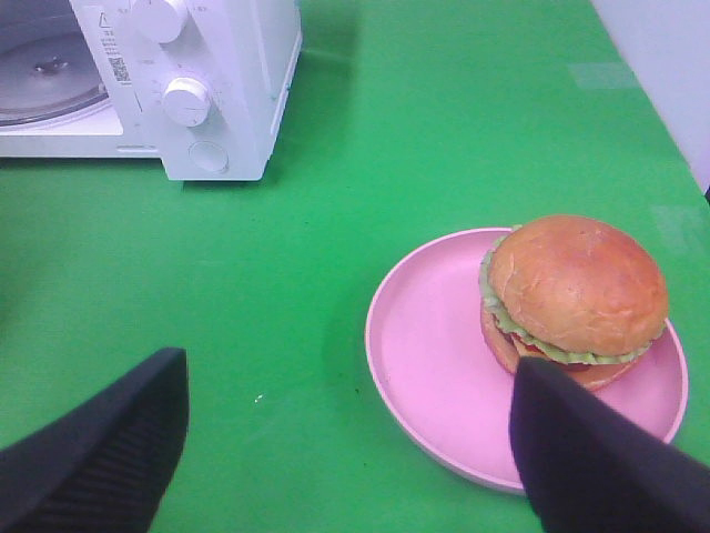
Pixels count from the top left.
- Which one's nearer, the burger at <574, 293> or the round pink plate at <427, 355>?
(A) the round pink plate
(B) the burger
- B
- What's the depth of pixel <280, 103> in this frame?
(A) 22.4 inches
(B) 48.4 inches
- A
- What depth does the camera see pixel <346, 300> at?
(A) 17.4 inches
(B) 30.6 inches
- A
- which one closer to camera, pixel <175, 340> or pixel <141, 171>?
(A) pixel <175, 340>
(B) pixel <141, 171>
- A
- Pixel <163, 177> closer than pixel <509, 395>?
(A) No
(B) Yes
- A
- What's the camera's distance to pixel <511, 458>?
(A) 13.8 inches
(B) 9.5 inches
- A
